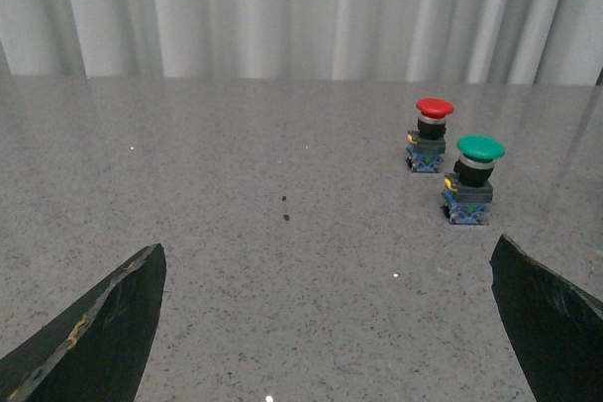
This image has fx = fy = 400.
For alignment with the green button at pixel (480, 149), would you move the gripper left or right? Right.
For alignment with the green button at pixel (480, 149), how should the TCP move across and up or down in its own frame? Right 153 millimeters / down 79 millimeters.
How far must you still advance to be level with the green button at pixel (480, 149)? Approximately 213 millimeters.
